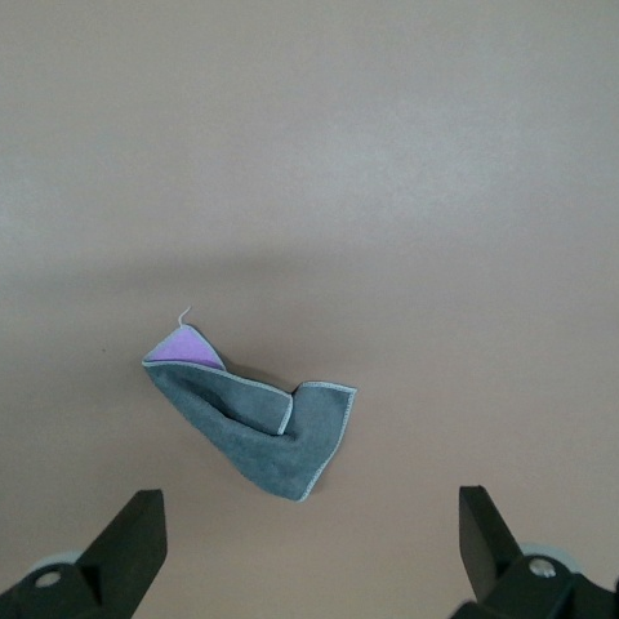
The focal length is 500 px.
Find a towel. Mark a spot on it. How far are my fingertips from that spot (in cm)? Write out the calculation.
Where the fingertips would meet: pixel (314, 493), depth ≈ 16.4 cm
Towel: pixel (248, 419), depth ≈ 53.8 cm
Forward = object depth − fingertip depth = 53.8 − 16.4 = 37.4 cm
Right of the fingertips ≈ -9.6 cm
Down from the fingertips ≈ 5.7 cm
Distance = √(forward² + right² + down²) = √(37.4² + (-9.6)² + 5.7²) = 39.0 cm
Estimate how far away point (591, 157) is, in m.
0.519
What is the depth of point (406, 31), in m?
0.487
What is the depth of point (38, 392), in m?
0.541
